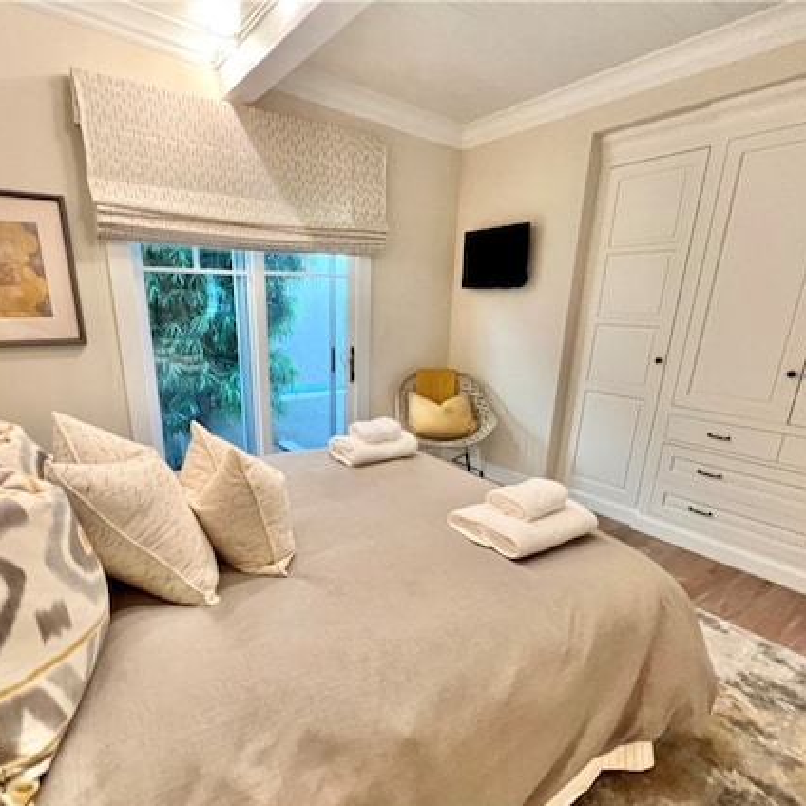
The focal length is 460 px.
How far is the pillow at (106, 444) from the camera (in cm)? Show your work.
Edge pixels: (52, 419), (158, 455)
Real size ~ 29.0 cm
Size in the image = sqrt((158 - 52)**2 + (455 - 419)**2) = 112 px
Depth = focal length * real size / size in the image = 460 * 29.0 / 112 = 119.1 cm
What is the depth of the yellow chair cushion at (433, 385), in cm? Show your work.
Edge pixels: (414, 385), (459, 385)
Real size ~ 35.5 cm
Size in the image = 459 - 414 = 45 px
Depth = focal length * real size / size in the image = 460 * 35.5 / 45 = 362.9 cm
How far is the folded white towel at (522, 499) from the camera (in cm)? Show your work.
Edge pixels: (493, 507), (566, 487)
Real size ~ 23.6 cm
Size in the image = sqrt((566 - 493)**2 + (507 - 487)**2) = 76 px
Depth = focal length * real size / size in the image = 460 * 23.6 / 76 = 142.8 cm
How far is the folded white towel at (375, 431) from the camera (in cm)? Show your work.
Edge pixels: (349, 435), (402, 426)
Real size ~ 25.9 cm
Size in the image = sqrt((402 - 349)**2 + (435 - 426)**2) = 54 px
Depth = focal length * real size / size in the image = 460 * 25.9 / 54 = 220.6 cm
